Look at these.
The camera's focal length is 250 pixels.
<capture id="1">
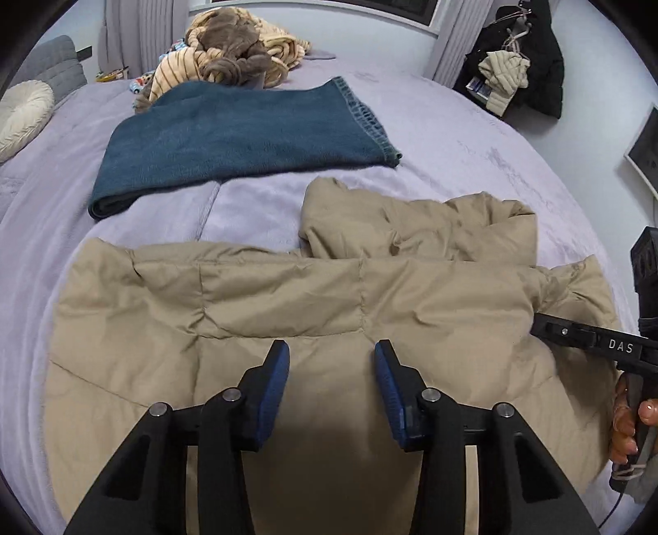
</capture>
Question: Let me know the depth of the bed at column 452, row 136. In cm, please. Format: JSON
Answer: {"estimate_cm": 49}

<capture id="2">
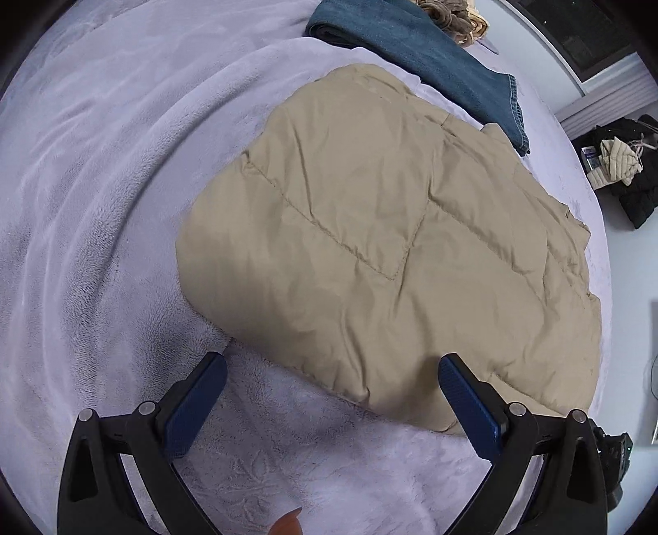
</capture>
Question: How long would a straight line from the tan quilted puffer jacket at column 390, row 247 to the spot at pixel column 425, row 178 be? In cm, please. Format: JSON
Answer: {"estimate_cm": 6}

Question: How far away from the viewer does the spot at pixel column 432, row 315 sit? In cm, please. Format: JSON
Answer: {"estimate_cm": 14}

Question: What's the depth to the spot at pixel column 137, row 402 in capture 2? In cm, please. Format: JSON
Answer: {"estimate_cm": 11}

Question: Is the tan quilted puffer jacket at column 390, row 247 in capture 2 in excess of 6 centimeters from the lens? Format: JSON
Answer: {"estimate": true}

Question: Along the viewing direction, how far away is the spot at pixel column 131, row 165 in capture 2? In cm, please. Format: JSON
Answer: {"estimate_cm": 11}

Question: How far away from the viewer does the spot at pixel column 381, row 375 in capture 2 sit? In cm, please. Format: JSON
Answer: {"estimate_cm": 13}

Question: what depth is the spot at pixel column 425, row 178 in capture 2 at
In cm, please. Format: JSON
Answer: {"estimate_cm": 16}

